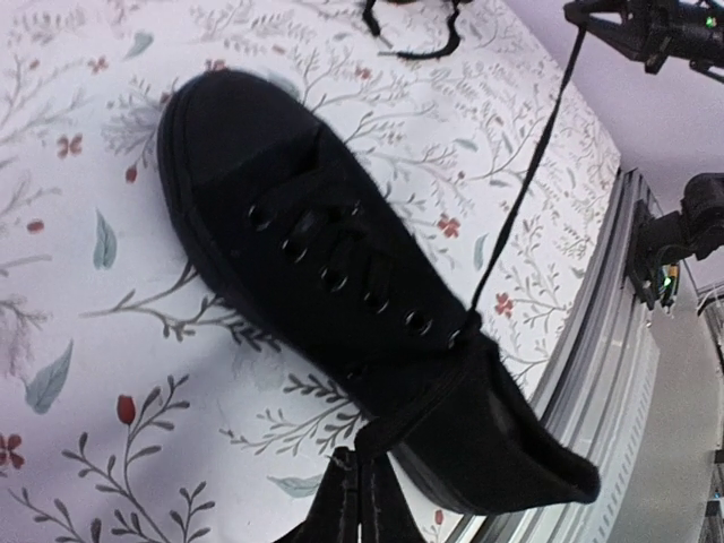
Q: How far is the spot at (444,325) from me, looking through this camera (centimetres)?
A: Approximately 12.8 centimeters.
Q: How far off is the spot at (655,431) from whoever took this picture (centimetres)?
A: About 30.7 centimeters.
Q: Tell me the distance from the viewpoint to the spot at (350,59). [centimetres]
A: It's roughly 24.6 centimeters from the lens.
